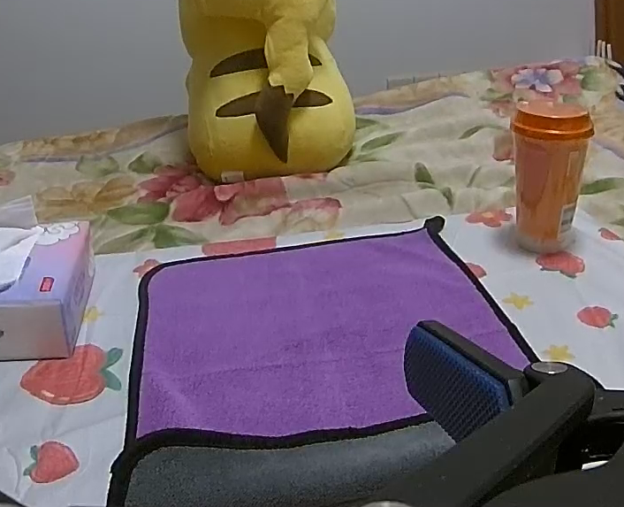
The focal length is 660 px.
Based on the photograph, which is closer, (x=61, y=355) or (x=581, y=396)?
(x=581, y=396)

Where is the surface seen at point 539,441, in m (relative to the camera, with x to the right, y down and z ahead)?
(0.031, 0.026, 0.083)

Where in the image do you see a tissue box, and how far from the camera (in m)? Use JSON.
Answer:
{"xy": [29, 297], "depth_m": 0.470}

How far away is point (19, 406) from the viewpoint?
1.427 feet

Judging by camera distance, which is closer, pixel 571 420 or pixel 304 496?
pixel 571 420

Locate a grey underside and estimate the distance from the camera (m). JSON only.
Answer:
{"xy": [281, 474], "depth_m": 0.357}

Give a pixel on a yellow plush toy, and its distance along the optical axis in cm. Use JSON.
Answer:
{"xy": [263, 58], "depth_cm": 83.4}

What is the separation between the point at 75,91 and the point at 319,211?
1.249 metres

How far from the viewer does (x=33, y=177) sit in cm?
94.3

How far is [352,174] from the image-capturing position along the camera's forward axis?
86.4 cm

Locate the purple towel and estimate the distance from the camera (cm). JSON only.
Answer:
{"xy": [308, 333], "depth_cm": 51.5}

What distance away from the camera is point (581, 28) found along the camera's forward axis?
1.972m

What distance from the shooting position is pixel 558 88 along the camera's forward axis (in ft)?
3.720

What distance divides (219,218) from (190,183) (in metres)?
0.152

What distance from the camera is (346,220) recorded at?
2.466 ft

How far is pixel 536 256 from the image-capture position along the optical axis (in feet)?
2.025

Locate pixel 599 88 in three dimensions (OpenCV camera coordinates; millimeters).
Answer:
(545, -286, 1114)

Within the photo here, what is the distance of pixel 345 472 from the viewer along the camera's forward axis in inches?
14.24

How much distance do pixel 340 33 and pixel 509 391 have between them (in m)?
1.853

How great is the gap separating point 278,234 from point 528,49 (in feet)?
5.161

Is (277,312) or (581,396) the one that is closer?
(581,396)
